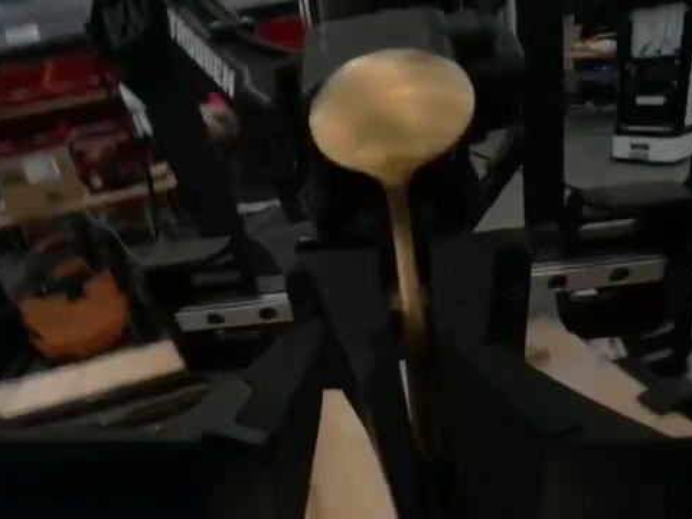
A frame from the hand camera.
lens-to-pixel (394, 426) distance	4.5 in
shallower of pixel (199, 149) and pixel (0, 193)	Pixel (199, 149)
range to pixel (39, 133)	137.3 in
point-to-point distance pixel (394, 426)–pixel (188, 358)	3.8 in
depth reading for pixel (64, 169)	91.0 in
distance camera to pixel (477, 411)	3.2 in
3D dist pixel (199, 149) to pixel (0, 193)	93.3 in
